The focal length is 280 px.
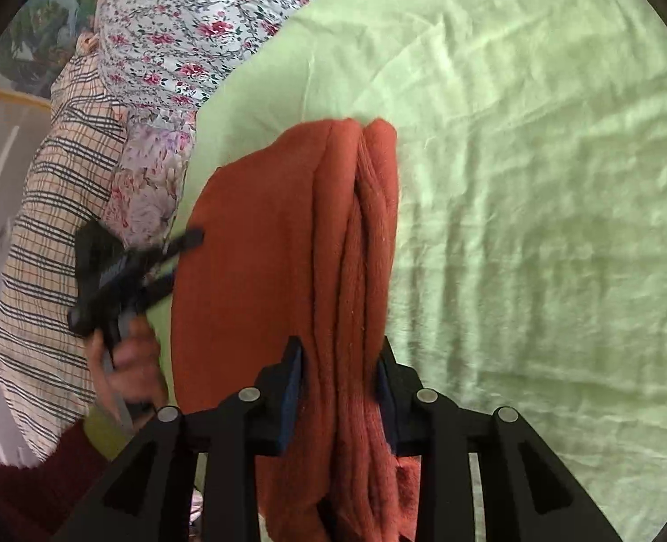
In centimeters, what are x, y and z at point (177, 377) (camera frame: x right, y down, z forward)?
(-12.6, 8.5, 18.4)

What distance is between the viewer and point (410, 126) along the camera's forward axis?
0.514 ft

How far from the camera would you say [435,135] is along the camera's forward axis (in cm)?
14.6

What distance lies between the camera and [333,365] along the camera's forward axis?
10.5cm

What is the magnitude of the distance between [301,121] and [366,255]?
6.95 inches

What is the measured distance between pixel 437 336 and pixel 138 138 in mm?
730

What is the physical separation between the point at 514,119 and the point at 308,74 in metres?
0.200

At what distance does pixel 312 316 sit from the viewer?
11.4 cm

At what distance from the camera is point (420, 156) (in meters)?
0.153

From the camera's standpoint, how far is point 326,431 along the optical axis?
96 mm

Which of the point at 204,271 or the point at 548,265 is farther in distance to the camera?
the point at 204,271

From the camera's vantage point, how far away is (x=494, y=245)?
0.382 feet

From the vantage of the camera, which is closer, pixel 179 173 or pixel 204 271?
pixel 204 271

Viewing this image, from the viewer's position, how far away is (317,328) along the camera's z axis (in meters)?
0.109

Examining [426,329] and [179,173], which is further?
[179,173]

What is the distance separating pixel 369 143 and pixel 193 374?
190 mm

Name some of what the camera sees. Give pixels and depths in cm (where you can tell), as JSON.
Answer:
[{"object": "checked cloth", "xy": [58, 229]}, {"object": "light green sheet", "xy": [540, 202], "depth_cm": 9.9}, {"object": "rust-red knitted garment", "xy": [268, 264]}]

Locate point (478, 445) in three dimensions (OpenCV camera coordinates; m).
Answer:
(0.045, 0.054, 0.064)
